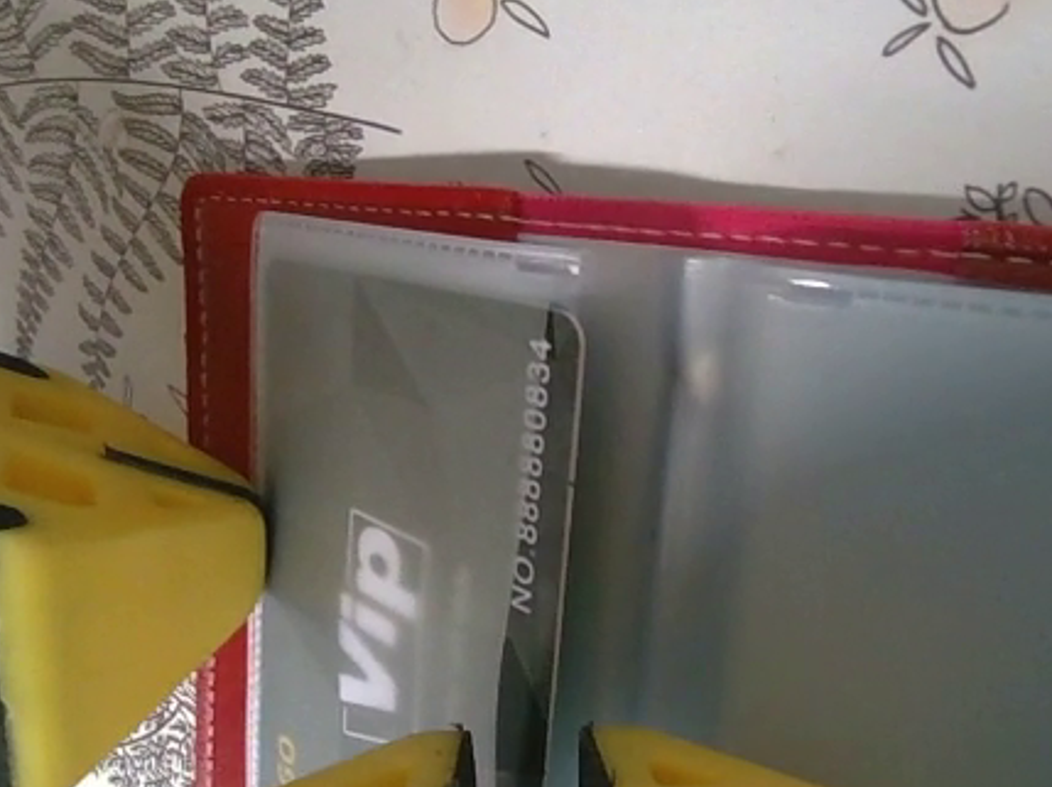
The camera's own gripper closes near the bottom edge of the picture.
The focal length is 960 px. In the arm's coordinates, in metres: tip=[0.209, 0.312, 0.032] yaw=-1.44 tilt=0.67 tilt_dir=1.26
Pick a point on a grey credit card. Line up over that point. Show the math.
Grey credit card: at (420, 408)
Spot straight below the gripper: (613, 705)
Gap right in the picture ≈ -0.022 m
Gap up in the picture ≈ 0.032 m
Picture right, in the arm's axes = (cos(yaw), sin(yaw)) = (cos(-1.44), sin(-1.44)) = (0.130, -0.991)
Picture up, in the arm's axes = (-sin(yaw), cos(yaw)) = (0.991, 0.130)
Move = gap right · picture right + gap up · picture up = -0.022 · (0.130, -0.991) + 0.032 · (0.991, 0.130) = (0.029, 0.026) m
New position = tip + move = (0.209, 0.312) + (0.029, 0.026) = (0.238, 0.338) m
Length of the move = √(0.029² + 0.026²) = 0.039 m
Lined up before the move (within 0.02 m)? 0.039 ≥ 0.02, so no
